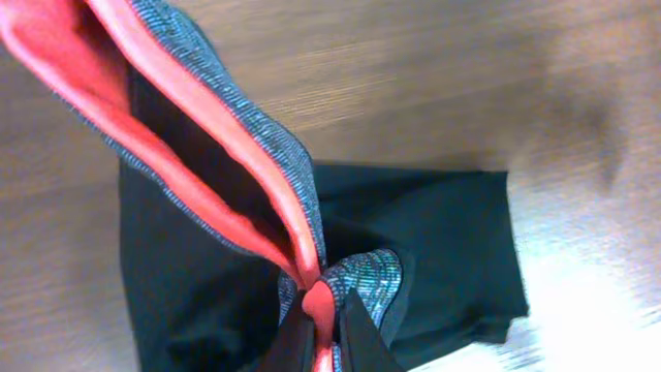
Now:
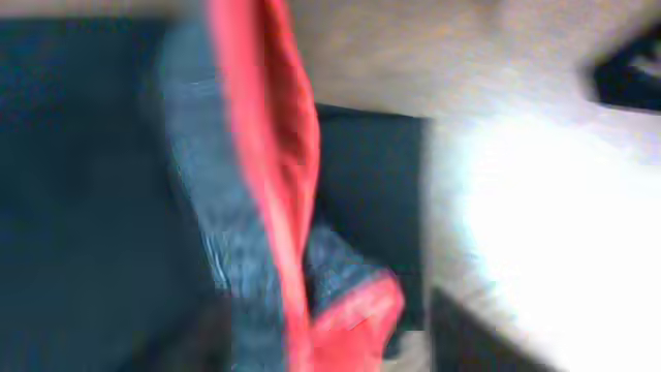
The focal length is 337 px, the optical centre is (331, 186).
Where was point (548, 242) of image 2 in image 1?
[611, 324]
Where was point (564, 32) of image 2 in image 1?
[638, 188]
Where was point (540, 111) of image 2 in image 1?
[618, 233]
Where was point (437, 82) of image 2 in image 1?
[562, 200]
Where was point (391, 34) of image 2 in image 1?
[542, 164]
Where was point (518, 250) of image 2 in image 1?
[592, 325]
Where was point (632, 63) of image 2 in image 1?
moved
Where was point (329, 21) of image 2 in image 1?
[510, 147]
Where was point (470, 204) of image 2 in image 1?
[567, 284]
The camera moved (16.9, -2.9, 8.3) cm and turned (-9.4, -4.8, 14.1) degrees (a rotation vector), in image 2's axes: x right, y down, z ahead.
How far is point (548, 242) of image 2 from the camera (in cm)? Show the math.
Match in image 1: (611, 324)
Lens distortion: small
Corrected for the turn = (611, 324) rotated by (9.4, 4.8, -14.1) degrees = (671, 195)
Shift in x = 671 - 548 = 123 px
Pixels from centre = 671 - 331 = 340 px
Depth = (focal length * move right - pixels from centre * move ahead) / shift = (337 * 16.9 - 340 * 8.3) / 123 = (5695.3 - 2822) / 123 = 2873.3 / 123 = 23.4 cm
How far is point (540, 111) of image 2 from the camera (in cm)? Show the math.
Match in image 1: (618, 233)
Lens distortion: small
Corrected for the turn = (618, 233) rotated by (9.4, 4.8, -14.1) degrees = (669, 98)
Shift in x = 669 - 540 = 129 px
Pixels from centre = 669 - 331 = 338 px
Depth = (focal length * move right - pixels from centre * move ahead) / shift = (337 * 16.9 - 338 * 8.3) / 129 = (5695.3 - 2805.4) / 129 = 2889.9 / 129 = 22.4 cm
